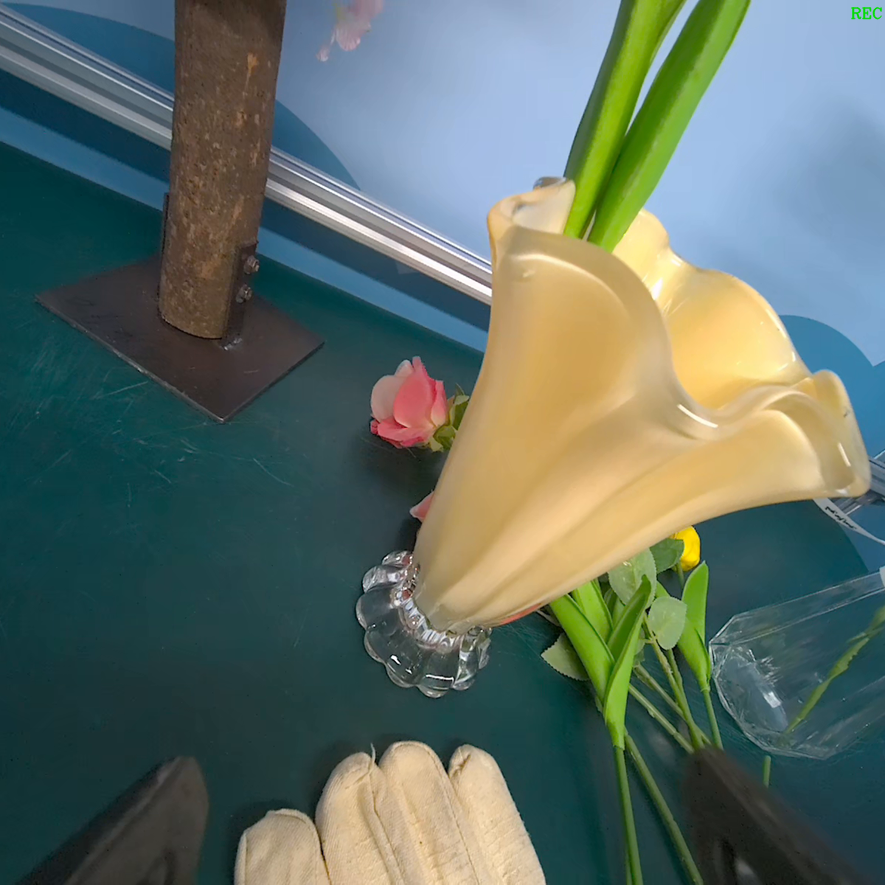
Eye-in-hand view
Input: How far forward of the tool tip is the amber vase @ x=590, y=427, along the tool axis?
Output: 7.6 centimetres
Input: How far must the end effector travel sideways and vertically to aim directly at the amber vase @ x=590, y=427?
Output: Right 4.3 centimetres, up 3.2 centimetres
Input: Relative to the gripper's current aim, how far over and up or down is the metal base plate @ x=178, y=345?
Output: Left 18.6 centimetres, up 0.6 centimetres
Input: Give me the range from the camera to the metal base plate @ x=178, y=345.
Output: 34.3 centimetres
